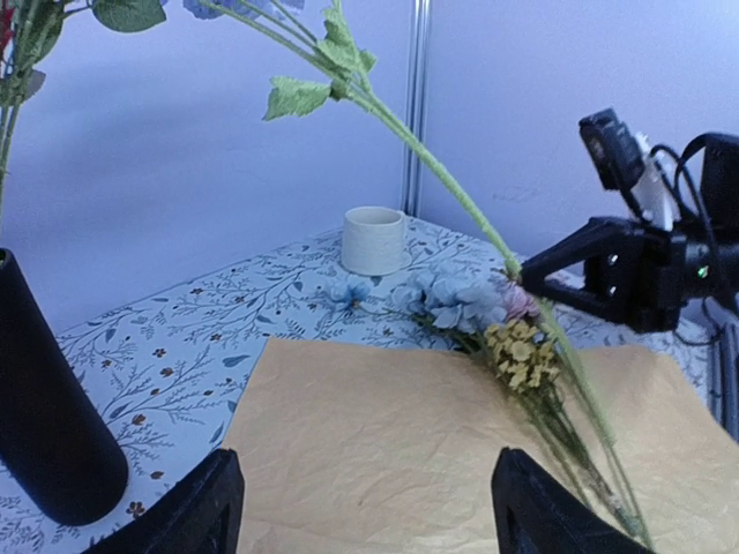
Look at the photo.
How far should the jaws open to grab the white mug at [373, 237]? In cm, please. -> around 9.7 centimeters
